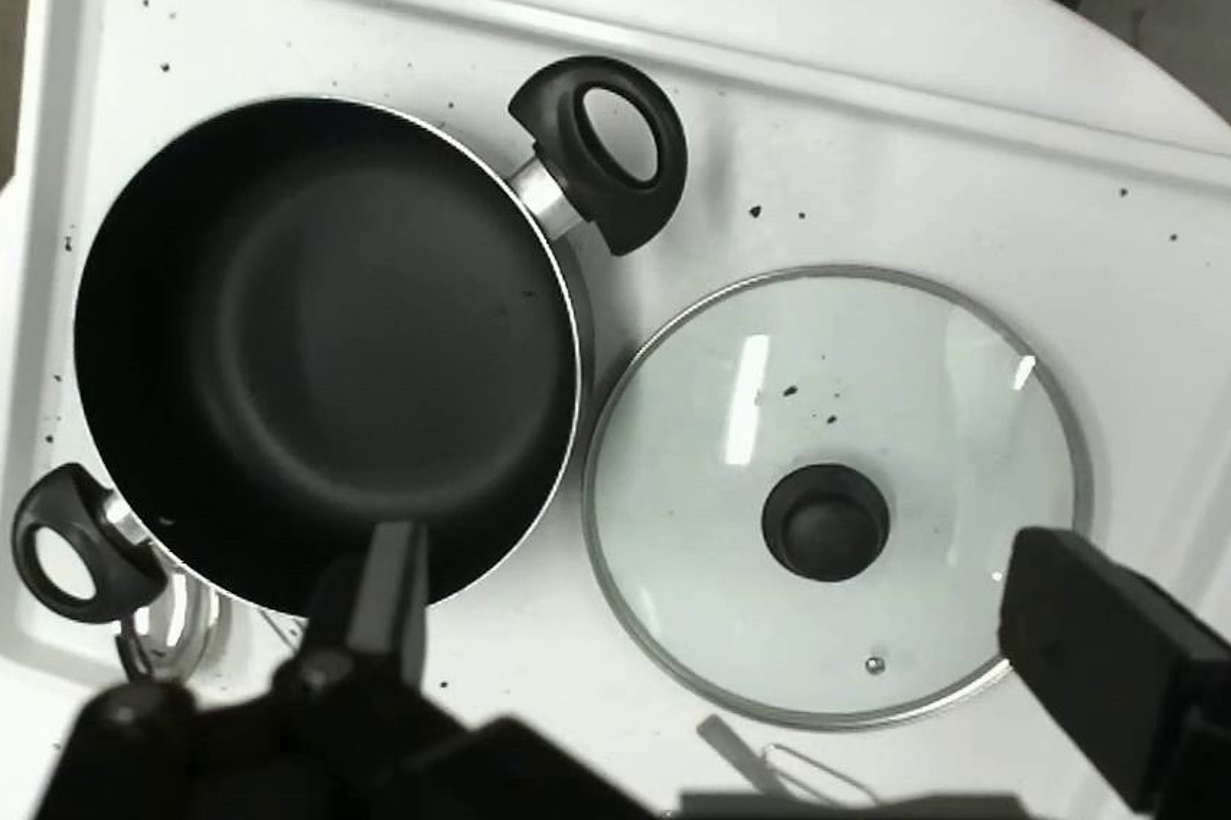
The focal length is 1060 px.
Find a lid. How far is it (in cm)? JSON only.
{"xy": [839, 435], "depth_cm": 54.3}
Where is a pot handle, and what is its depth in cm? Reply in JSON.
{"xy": [629, 205], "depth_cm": 43.2}
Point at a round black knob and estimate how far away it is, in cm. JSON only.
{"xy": [828, 507], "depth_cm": 50.1}
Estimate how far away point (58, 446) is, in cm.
63.1
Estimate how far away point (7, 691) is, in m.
0.702
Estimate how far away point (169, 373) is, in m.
0.569
